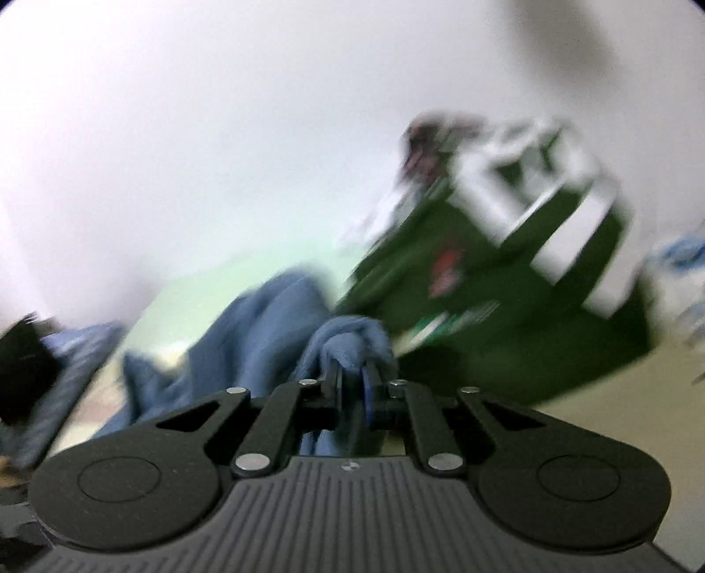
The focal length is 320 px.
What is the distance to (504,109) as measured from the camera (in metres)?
0.423

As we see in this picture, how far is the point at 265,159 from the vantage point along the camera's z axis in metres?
0.503

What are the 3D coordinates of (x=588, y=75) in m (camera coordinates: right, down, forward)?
(0.396, -0.358, 0.355)

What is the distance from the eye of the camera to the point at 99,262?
0.626 metres

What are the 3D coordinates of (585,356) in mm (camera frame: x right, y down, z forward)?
(194, 56, 222)

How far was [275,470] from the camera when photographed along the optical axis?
5.7 cm

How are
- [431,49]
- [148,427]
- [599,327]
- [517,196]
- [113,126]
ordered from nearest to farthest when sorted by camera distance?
[148,427], [599,327], [517,196], [431,49], [113,126]

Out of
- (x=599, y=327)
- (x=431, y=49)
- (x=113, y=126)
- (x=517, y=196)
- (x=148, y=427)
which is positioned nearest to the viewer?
(x=148, y=427)

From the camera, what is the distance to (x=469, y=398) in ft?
0.282

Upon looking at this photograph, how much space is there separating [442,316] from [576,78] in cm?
47.2

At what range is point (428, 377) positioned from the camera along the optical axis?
0.871 feet

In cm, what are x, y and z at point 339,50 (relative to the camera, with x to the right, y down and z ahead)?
(-1.8, -35.3, 39.7)

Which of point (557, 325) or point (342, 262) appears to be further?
point (342, 262)

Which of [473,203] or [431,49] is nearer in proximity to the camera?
[473,203]

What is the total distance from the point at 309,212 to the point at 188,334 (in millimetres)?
283

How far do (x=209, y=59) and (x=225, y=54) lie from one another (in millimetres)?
28

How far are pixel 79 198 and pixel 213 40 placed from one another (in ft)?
1.516

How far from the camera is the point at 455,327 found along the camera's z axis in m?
0.287

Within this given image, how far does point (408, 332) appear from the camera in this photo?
0.319m

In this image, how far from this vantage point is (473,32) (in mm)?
357

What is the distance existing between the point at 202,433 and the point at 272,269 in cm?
48.9

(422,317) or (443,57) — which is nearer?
(422,317)

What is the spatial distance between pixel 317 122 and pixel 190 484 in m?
0.511
